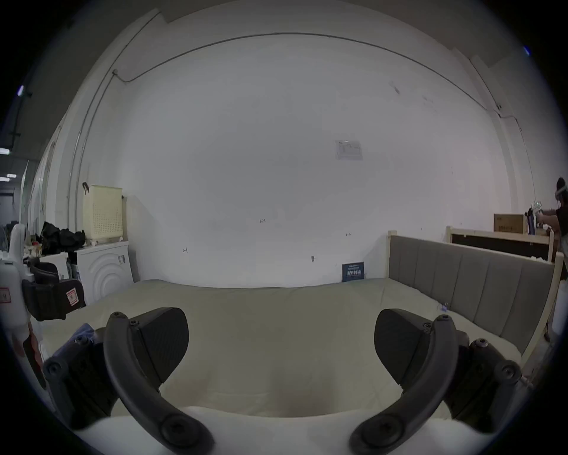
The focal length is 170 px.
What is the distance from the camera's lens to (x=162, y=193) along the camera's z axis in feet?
3.750

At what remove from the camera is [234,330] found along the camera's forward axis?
0.610 m

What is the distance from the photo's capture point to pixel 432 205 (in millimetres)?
1153

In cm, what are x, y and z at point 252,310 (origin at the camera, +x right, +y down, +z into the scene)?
(-16.5, 42.7, 79.6)

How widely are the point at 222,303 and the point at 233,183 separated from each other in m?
0.804

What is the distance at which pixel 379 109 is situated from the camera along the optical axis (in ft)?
3.690

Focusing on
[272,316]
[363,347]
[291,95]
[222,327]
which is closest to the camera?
[363,347]

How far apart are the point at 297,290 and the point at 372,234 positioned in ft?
2.280

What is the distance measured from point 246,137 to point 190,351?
131.9 cm

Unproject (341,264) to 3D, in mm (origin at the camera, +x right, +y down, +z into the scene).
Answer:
(419, 270, 1170)

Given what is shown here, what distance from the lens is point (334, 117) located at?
1.127 meters

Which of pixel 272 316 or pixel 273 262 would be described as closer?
pixel 272 316

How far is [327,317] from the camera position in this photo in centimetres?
68.3

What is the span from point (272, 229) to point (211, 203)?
482 mm

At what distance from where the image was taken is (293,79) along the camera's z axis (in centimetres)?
110.1

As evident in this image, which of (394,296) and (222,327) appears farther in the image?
(394,296)

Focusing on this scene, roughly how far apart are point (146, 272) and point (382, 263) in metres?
2.047

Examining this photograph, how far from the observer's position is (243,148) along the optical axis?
44.53 inches

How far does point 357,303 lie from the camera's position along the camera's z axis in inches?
30.65

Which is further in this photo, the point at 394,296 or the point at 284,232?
the point at 284,232

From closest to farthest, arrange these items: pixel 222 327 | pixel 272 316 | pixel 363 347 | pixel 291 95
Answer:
pixel 363 347 → pixel 222 327 → pixel 272 316 → pixel 291 95

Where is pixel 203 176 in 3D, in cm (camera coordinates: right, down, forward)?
(-60.5, -38.9, 113.8)

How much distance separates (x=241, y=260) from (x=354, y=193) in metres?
0.954
